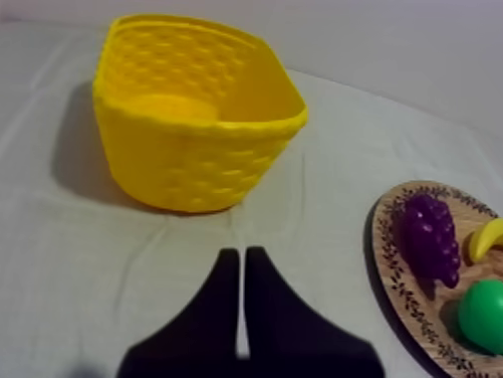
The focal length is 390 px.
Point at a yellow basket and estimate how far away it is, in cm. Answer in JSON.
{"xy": [200, 108], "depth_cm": 51.5}
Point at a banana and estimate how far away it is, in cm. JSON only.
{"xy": [502, 232], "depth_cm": 43.8}
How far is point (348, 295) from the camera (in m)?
0.35
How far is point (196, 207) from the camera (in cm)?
36.9
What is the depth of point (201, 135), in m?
0.30
